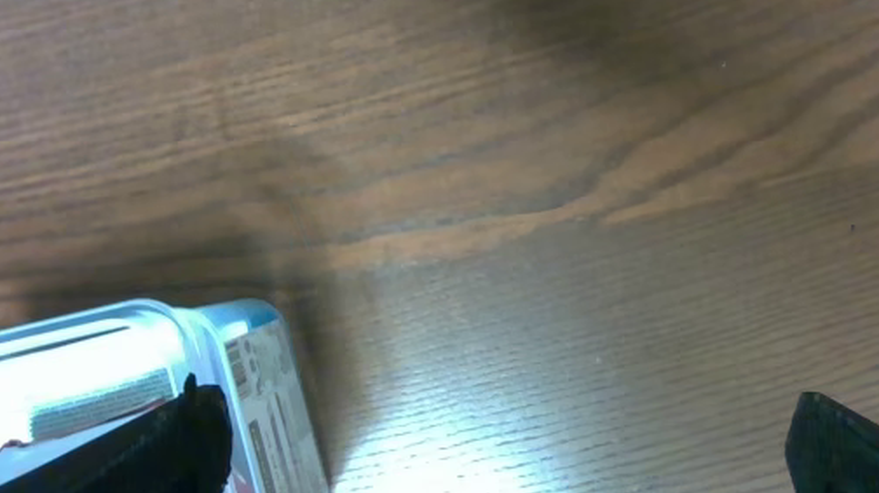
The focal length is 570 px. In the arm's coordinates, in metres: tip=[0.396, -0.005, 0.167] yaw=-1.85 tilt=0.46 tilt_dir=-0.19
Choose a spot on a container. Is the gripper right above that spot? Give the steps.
Container: pixel (53, 377)
Where the gripper would land: (525, 314)
Error right in the picture ~ -0.183 m
Error up in the picture ~ -0.019 m
Picture right, in the arm's axes = (cos(yaw), sin(yaw)) = (cos(-1.85), sin(-1.85)) = (-0.276, -0.961)
Picture up, in the arm's axes = (-sin(yaw), cos(yaw)) = (0.961, -0.276)
Move = error right * picture right + error up * picture up = -0.183 * (-0.276, -0.961) + (-0.019) * (0.961, -0.276) = (0.032, 0.181) m
Goal = tip + move = (0.396, -0.005) + (0.032, 0.181) = (0.428, 0.176) m
Distance to move = sqrt(0.032**2 + 0.181**2) = 0.184 m
Lined up (within 0.02 m)? 0.184 >= 0.02, so no
